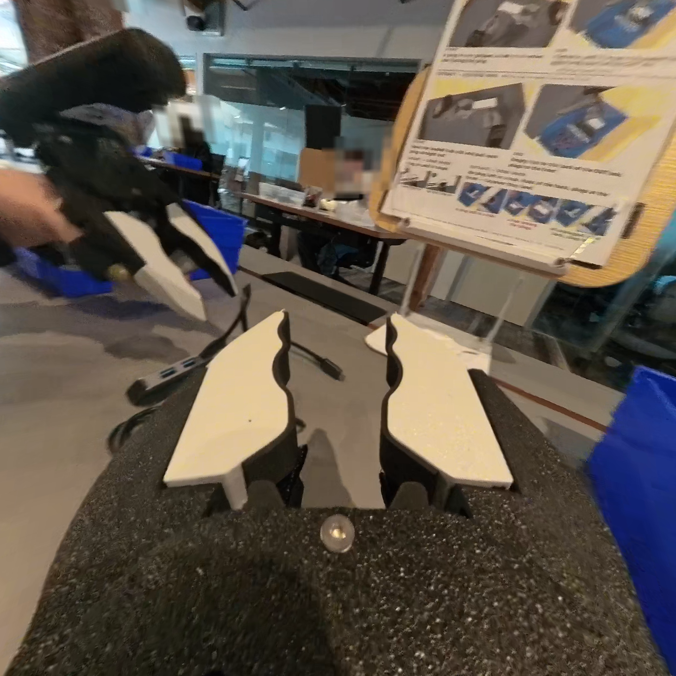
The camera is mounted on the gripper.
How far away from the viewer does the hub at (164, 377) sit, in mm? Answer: 237 mm
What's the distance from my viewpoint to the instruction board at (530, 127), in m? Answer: 0.350 m
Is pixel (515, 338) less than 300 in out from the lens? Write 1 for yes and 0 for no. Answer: 1
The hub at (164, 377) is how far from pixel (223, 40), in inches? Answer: 247.6 in
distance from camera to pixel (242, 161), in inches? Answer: 140.3 in
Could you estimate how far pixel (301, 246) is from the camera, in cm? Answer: 240.4 cm
